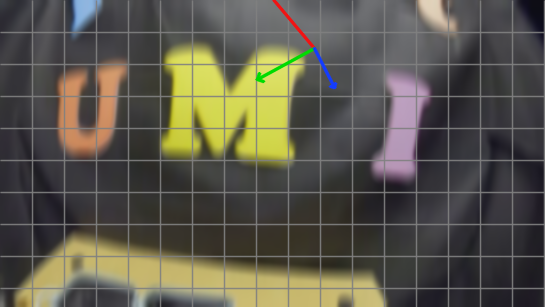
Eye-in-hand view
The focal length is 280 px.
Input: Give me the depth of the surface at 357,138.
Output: 74.5 centimeters
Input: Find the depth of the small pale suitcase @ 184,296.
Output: 58.5 centimeters
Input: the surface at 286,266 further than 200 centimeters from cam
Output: No
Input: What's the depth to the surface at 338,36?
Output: 71.7 centimeters
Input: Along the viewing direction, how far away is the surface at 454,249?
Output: 80.8 centimeters
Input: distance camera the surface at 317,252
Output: 81.3 centimeters
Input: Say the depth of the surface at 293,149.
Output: 76.5 centimeters
